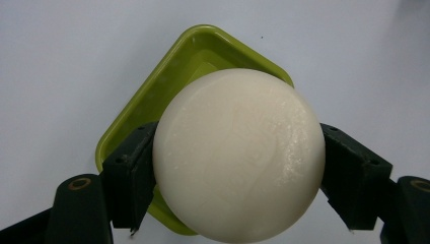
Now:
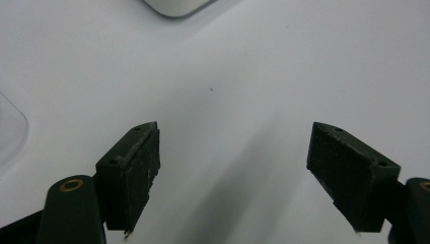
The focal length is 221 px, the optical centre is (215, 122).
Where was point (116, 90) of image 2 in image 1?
out of view
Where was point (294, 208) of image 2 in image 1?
out of view
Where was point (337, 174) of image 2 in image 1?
on the gripper
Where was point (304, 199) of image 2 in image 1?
out of view
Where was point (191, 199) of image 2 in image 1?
out of view
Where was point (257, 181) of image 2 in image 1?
out of view
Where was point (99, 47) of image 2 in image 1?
out of view
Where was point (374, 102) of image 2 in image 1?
out of view
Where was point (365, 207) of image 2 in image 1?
on the gripper
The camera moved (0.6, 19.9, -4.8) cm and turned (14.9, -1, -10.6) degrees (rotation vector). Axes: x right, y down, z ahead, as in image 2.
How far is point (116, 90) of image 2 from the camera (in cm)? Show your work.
Match in image 1: out of view, so can't triangulate
Depth by eye ≈ 16.7 cm
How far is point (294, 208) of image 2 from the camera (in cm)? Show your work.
Match in image 1: out of view, so can't triangulate
Depth by eye ≈ 14.0 cm
